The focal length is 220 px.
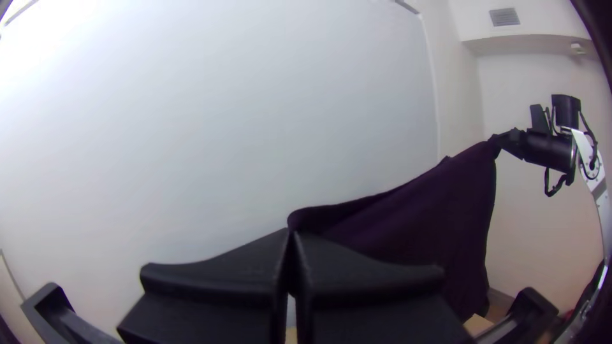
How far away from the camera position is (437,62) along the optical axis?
78.9 cm

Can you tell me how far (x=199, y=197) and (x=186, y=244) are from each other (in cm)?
12.2

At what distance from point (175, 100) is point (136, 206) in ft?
0.836

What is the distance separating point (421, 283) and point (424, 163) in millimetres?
937

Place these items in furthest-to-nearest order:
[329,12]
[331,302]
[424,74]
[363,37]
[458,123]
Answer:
[458,123] → [424,74] → [363,37] → [329,12] → [331,302]

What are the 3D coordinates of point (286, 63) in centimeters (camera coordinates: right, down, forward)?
(-1.0, -28.5, 50.5)

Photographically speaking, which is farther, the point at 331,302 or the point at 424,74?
the point at 424,74

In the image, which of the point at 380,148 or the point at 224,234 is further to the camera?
the point at 380,148

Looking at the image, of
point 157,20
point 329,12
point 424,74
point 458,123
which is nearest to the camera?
point 157,20

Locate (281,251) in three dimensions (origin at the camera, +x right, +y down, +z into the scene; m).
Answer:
(-0.003, 0.024, 0.068)

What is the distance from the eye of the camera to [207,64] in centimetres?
43.3

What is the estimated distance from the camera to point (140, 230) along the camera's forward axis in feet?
1.371

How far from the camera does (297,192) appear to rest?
570 millimetres

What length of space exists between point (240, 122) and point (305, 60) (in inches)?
9.59

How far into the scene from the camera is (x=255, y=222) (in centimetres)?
53.4

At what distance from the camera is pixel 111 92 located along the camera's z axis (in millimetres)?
350

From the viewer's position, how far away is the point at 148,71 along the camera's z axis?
38.0 cm

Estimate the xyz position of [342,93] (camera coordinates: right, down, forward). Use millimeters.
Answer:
(146, -235, 582)

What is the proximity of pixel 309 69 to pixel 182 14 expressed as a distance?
0.365 metres

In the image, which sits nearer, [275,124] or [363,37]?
[275,124]

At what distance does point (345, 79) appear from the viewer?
580mm

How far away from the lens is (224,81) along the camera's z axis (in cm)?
45.5

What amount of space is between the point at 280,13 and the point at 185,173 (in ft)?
1.570
